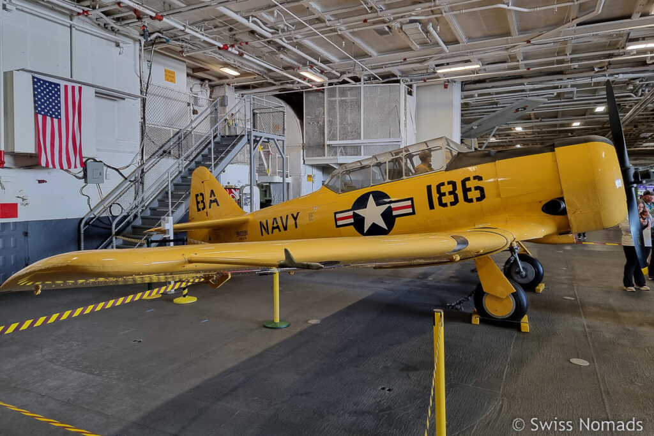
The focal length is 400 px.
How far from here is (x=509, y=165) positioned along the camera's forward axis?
4758 millimetres

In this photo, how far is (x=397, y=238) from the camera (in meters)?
4.03

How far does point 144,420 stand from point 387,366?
6.76 feet

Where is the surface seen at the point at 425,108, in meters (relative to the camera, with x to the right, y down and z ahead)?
(3.41, -3.83, 13.99)

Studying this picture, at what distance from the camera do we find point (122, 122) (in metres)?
9.16

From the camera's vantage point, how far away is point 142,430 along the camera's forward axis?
2.72 meters

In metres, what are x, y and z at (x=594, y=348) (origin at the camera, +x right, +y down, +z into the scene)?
(2.72, 1.33, 4.08)

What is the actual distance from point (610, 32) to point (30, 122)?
11.9 meters

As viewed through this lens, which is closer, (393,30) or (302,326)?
(302,326)

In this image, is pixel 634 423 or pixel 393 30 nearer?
pixel 634 423

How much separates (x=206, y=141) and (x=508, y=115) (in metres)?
11.2

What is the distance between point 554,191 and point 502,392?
249 centimetres

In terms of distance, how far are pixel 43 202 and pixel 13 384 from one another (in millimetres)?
5352

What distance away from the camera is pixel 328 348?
4180 millimetres

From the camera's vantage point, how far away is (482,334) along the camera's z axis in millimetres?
4512

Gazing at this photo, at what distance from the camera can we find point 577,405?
2961 millimetres

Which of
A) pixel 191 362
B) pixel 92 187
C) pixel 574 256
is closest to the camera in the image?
pixel 191 362

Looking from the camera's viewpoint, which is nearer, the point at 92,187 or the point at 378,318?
the point at 378,318

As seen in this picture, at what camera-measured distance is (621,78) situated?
39.2ft

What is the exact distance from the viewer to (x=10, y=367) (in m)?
3.79

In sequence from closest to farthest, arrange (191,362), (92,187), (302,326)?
(191,362) < (302,326) < (92,187)

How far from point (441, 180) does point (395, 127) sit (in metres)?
7.91

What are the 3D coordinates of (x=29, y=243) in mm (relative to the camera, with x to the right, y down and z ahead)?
(-5555, 476, 7492)
